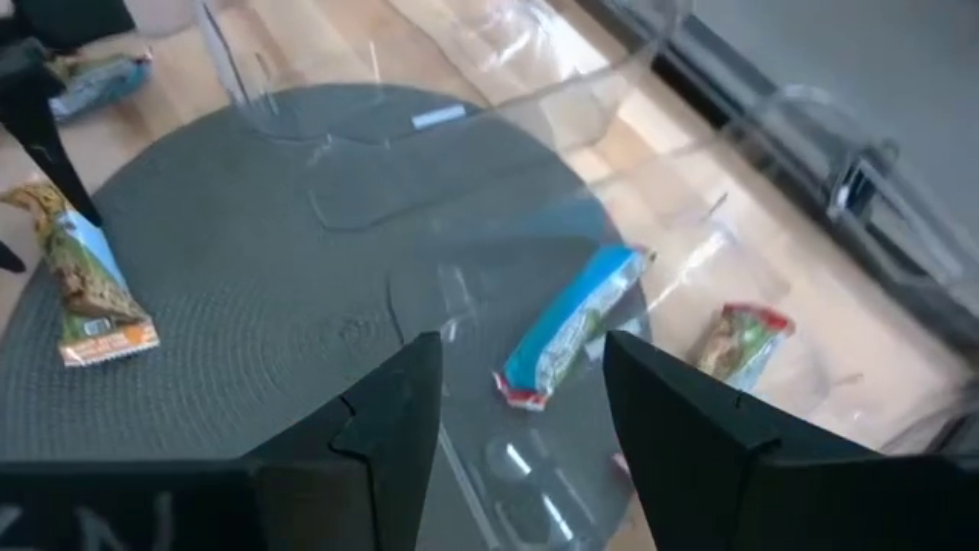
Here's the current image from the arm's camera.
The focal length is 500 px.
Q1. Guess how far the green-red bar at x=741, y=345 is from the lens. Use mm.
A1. 286 millimetres

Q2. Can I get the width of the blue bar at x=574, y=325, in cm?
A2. 3.0 centimetres

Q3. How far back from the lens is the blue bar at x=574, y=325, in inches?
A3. 11.1 inches

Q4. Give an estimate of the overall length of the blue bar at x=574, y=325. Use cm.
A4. 11.7 centimetres

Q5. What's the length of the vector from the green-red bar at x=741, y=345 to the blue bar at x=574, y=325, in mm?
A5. 98 millimetres

